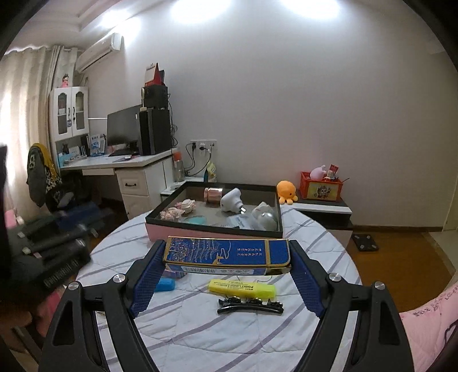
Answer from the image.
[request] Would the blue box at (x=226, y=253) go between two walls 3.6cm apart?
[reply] yes
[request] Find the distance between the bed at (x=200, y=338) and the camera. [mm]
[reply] ~168mm
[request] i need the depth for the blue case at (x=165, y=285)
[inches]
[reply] ~9.4in
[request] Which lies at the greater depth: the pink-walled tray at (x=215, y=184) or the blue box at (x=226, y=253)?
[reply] the pink-walled tray
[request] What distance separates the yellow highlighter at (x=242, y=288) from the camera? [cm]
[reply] ~23.6cm
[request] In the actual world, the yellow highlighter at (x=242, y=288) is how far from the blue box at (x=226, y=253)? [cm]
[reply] ~17.2cm
